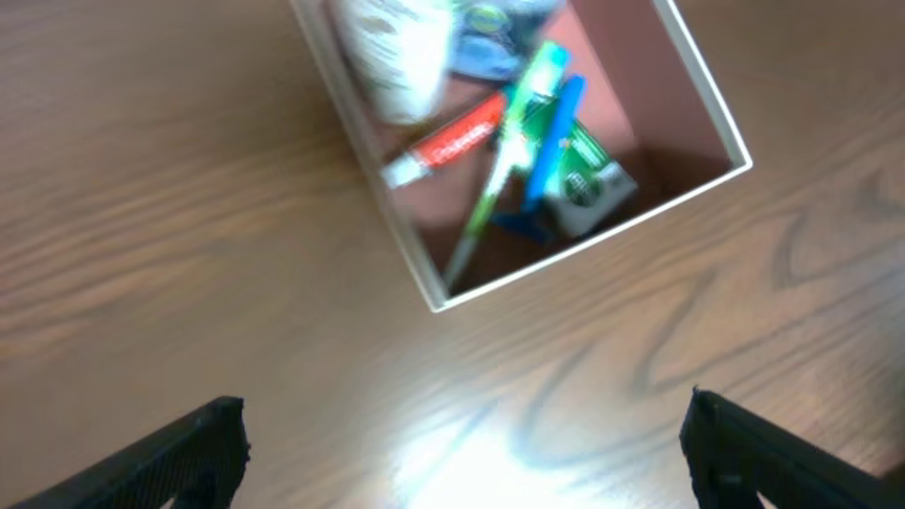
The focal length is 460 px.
How much further along its pointing direction must the tool tip go to reach the level of the toothbrush at [552, 57], in meters? No need to be exact. Use a full sentence.
Ignoring sideways offset, the toothbrush at [552, 57] is ahead of the fingertips along the approach axis by 0.25 meters.
How much do I need to move up or down, in my own frame, to center the gripper on the toothbrush at [552, 57], in meters? No need to be exact. Use a full sentence.
Seen from the wrist camera, the toothbrush at [552, 57] sits off the gripper axis vertically, at 0.06 meters up.
Left/right offset of the toothbrush at [552, 57] with respect to the end effector, in meters? No need to be exact. Use a full sentence.
The side offset from the fingertips to the toothbrush at [552, 57] works out to 0.06 meters to the right.
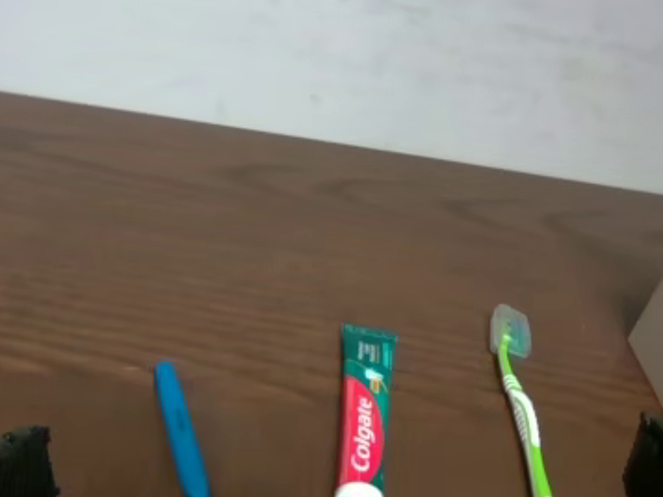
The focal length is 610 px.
How much further along its pointing direction must the tool tip go to reach the level of the red-and-teal toothpaste tube at [368, 344], in meters? No need to be exact. Use a full sentence.
Ignoring sideways offset, the red-and-teal toothpaste tube at [368, 344] is ahead of the fingertips along the approach axis by 0.22 meters.
Left/right offset of the red-and-teal toothpaste tube at [368, 344] with respect to the end effector, in meters? No need to be exact. Use a full sentence.
The side offset from the fingertips to the red-and-teal toothpaste tube at [368, 344] works out to 0.02 meters to the right.
